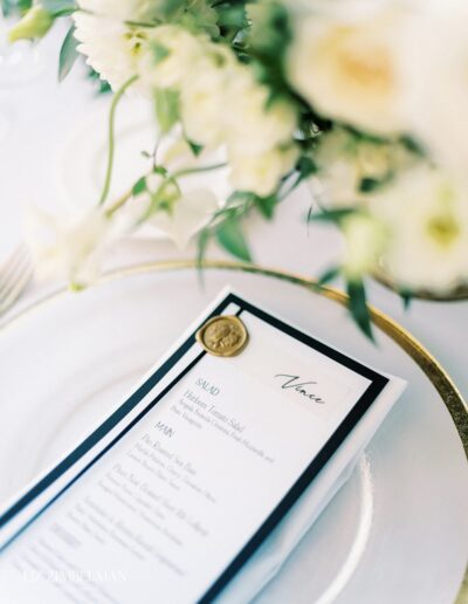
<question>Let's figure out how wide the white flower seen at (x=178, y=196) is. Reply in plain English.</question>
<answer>I'd put it at 0.043m.</answer>
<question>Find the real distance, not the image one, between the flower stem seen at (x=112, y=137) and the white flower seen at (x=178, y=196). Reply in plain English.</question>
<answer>My estimate is 0.046m.</answer>
